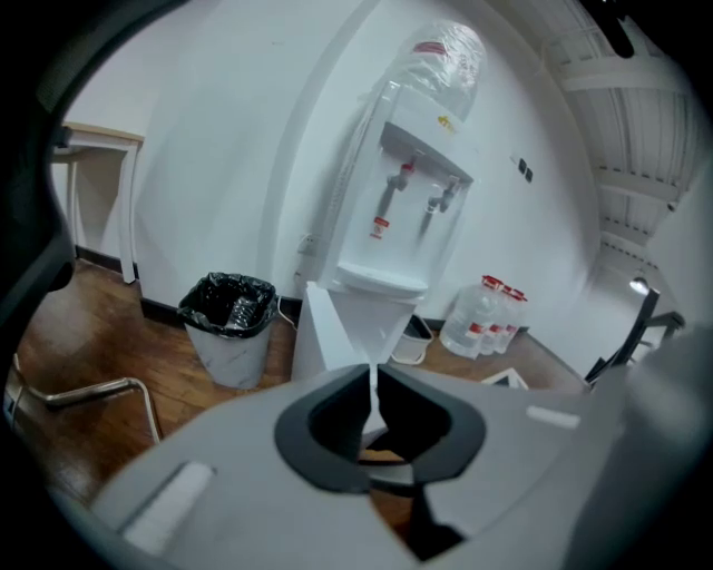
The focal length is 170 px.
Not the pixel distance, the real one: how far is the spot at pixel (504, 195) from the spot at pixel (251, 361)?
Roughly 58.2 in
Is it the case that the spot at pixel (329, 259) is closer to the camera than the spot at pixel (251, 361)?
Yep
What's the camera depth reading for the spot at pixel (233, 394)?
Roughly 14.6 in
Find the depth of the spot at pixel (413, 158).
Roughly 9.6 in
